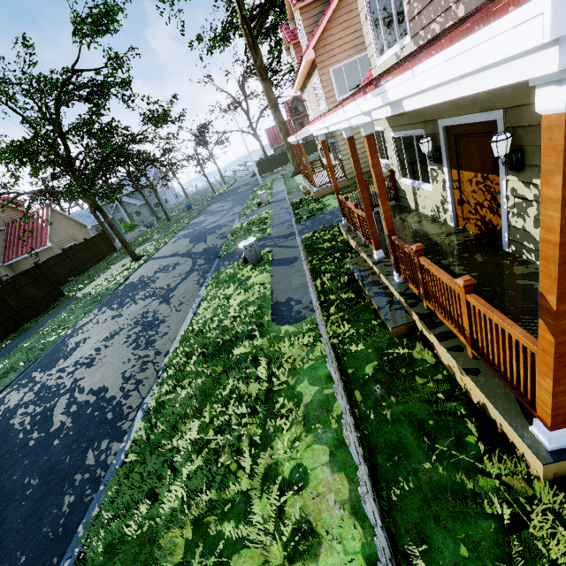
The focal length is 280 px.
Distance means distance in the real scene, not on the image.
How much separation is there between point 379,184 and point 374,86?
1855 millimetres

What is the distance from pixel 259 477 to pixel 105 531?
245 cm

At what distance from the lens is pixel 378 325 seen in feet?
16.5

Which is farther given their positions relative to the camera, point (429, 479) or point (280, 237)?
point (280, 237)

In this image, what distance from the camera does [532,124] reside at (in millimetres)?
3582

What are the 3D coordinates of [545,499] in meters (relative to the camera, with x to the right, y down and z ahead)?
(2.07, 1.70, 2.23)

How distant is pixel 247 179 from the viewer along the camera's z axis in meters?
57.2

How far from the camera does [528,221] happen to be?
13.8 feet

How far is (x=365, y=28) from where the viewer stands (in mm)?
7141

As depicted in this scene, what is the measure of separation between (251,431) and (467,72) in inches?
187

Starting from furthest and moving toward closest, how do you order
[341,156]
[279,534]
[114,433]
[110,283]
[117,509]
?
1. [110,283]
2. [341,156]
3. [114,433]
4. [117,509]
5. [279,534]

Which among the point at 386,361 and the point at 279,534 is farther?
the point at 386,361

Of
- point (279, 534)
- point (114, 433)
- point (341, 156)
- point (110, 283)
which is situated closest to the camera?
point (279, 534)

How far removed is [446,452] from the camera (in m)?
2.98

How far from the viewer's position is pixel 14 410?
7.91 metres

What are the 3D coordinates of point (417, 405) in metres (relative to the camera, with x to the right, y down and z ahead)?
(1.67, 1.52, 3.51)

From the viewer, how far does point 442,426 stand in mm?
3207

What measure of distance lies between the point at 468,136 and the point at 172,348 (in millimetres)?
8089

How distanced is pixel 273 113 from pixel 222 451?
30.3m

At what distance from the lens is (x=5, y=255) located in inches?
1088

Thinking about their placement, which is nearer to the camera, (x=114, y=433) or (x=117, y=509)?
(x=117, y=509)

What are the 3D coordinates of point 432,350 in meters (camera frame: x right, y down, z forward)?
(2.13, 0.96, 4.03)

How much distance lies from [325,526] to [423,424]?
1520mm
